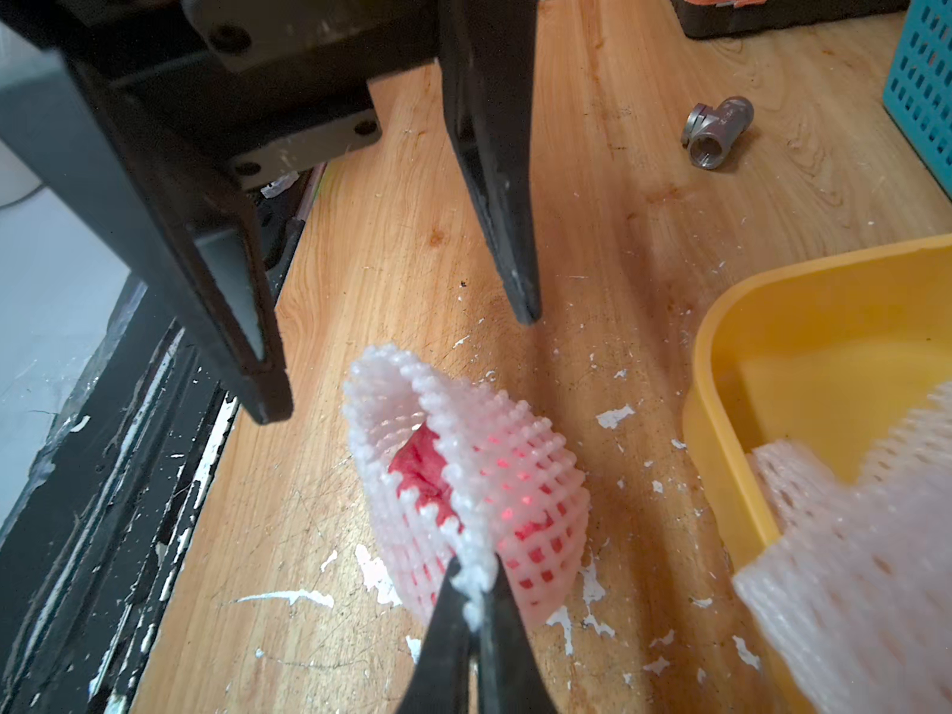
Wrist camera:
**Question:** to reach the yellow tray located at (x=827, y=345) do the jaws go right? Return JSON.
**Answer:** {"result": true}

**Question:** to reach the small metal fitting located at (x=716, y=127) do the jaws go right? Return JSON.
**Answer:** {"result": true}

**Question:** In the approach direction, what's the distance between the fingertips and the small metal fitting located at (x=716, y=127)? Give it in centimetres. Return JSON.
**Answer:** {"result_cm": 24.7}

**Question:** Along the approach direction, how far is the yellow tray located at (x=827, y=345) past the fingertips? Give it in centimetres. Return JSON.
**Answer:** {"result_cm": 12.5}

